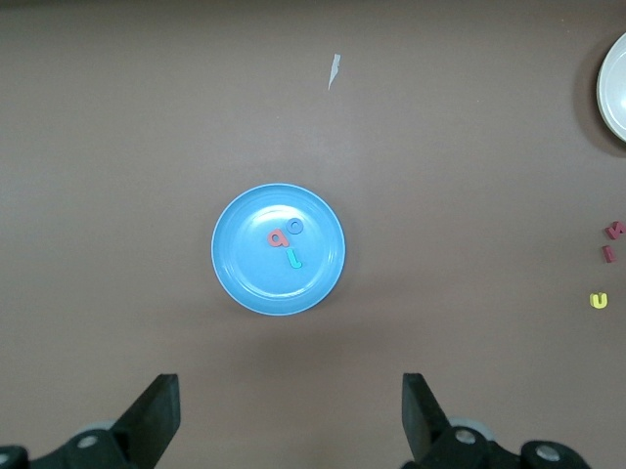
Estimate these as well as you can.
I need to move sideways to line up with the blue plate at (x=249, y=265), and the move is 4 inches to the left.
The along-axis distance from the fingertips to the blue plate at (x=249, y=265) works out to 16 inches.
